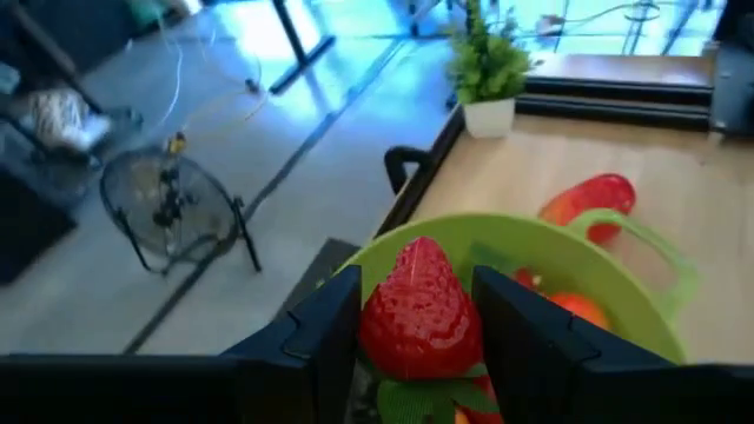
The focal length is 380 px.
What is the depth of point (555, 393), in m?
0.06
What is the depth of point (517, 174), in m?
0.51
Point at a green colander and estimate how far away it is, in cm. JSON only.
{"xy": [577, 269], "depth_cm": 17.3}
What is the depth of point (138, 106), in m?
3.14
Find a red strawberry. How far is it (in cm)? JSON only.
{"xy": [420, 330], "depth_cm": 8.4}
